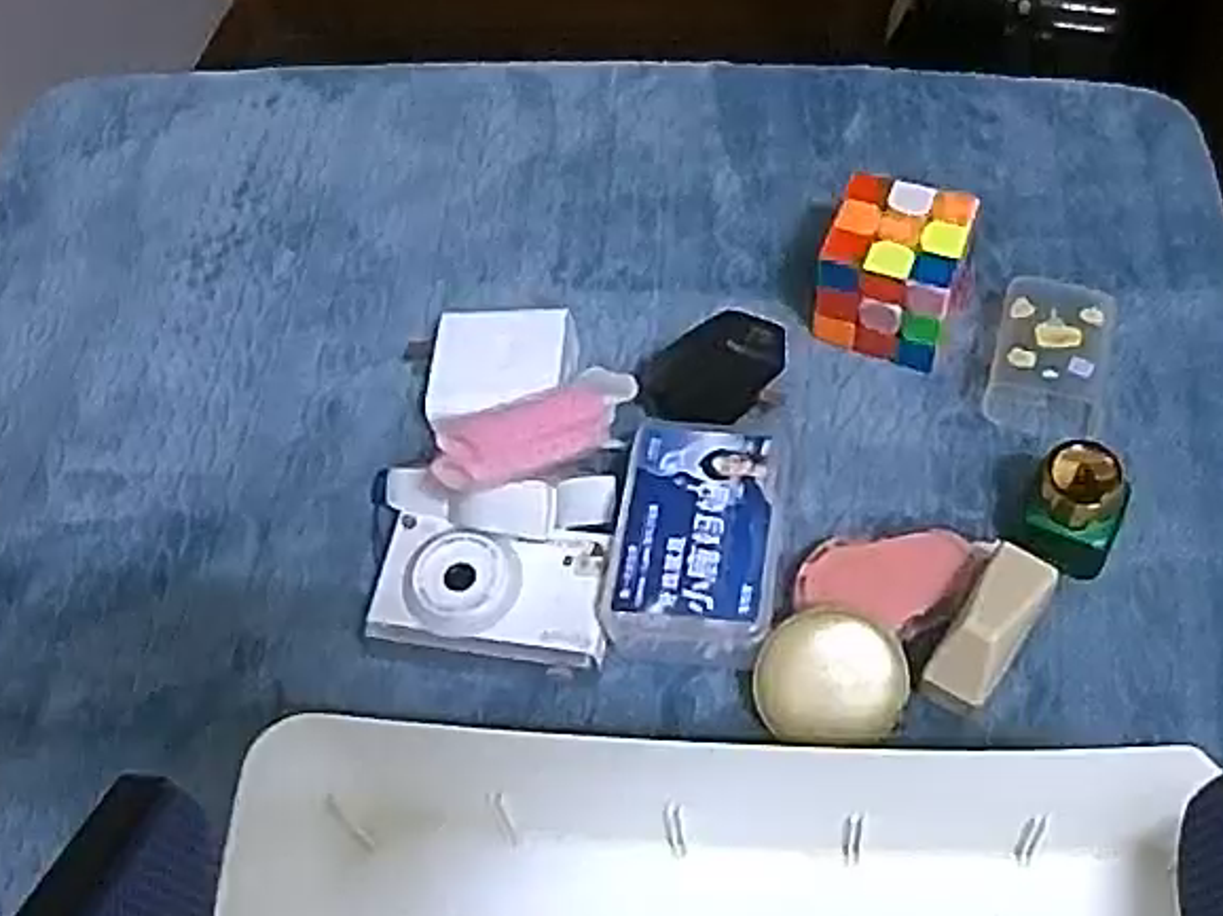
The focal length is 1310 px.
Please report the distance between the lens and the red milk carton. I don't see a red milk carton.
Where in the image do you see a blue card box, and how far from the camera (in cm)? [697, 542], 46.5 cm
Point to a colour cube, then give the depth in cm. [898, 271], 50.7 cm
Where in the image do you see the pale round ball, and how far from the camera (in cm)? [834, 673], 43.8 cm
